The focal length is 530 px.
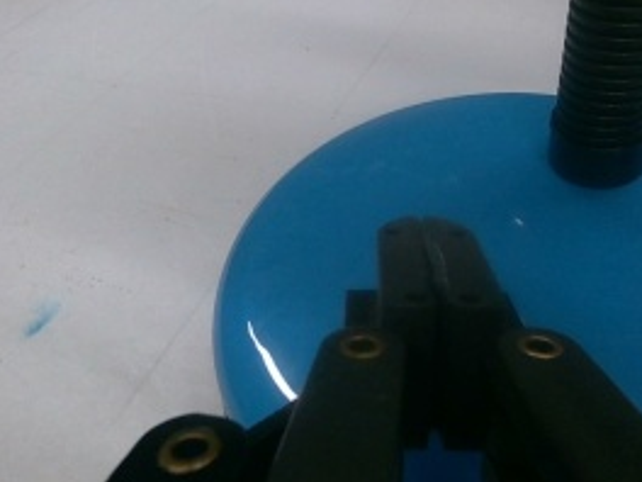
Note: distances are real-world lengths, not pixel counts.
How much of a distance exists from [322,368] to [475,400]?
2.5 cm

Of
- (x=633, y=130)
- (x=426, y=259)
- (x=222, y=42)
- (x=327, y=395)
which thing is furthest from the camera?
(x=222, y=42)

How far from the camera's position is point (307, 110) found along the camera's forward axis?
22.2 centimetres

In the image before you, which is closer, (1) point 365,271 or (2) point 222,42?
(1) point 365,271

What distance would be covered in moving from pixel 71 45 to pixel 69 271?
18.3 centimetres

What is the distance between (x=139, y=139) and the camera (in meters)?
0.23

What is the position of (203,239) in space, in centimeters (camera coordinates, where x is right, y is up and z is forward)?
(-3.9, 0.0, 18.1)

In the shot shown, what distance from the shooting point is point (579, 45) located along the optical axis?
110mm

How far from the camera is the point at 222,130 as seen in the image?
224 millimetres

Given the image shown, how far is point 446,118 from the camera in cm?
15.8

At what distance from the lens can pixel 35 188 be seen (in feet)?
0.73

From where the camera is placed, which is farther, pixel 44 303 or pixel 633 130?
pixel 44 303

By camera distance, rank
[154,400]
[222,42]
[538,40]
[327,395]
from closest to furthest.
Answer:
[327,395]
[154,400]
[538,40]
[222,42]

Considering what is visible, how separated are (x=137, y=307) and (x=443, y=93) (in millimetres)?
140

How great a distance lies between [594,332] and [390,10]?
21.9 centimetres

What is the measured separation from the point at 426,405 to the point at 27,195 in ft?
0.64

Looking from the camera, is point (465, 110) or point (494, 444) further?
point (465, 110)

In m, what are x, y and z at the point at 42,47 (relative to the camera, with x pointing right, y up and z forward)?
(-0.156, 0.109, 0.317)

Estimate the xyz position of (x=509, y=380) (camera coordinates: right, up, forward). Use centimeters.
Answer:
(2.4, -1.8, 6.5)

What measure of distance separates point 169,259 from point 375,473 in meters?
0.14

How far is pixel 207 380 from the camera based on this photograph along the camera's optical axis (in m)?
0.14

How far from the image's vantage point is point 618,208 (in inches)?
4.76

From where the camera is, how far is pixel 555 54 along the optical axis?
216 mm
